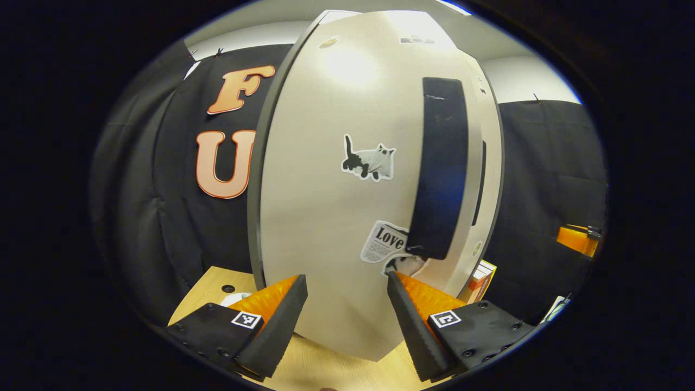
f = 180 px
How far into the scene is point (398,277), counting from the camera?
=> 5.2 inches
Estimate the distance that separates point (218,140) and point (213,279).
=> 24.5 inches
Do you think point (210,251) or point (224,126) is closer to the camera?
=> point (224,126)
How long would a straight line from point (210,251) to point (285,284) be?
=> 29.6 inches
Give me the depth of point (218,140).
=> 19.1 inches
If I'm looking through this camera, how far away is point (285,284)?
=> 4.7 inches
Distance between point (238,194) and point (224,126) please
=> 12.1 inches
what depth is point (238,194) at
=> 22.0 inches
